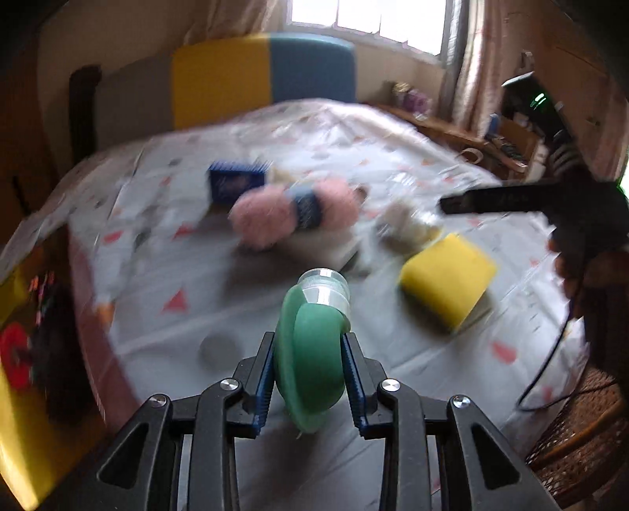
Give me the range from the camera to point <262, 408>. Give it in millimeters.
It's roughly 70 mm from the lens.
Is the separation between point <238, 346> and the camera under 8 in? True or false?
true
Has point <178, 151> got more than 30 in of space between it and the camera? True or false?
false
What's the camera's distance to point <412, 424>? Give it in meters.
I'd estimate 0.054 m.
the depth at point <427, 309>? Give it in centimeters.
Close to 19.1 cm.
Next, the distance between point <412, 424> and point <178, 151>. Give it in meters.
Estimated: 0.586 m.
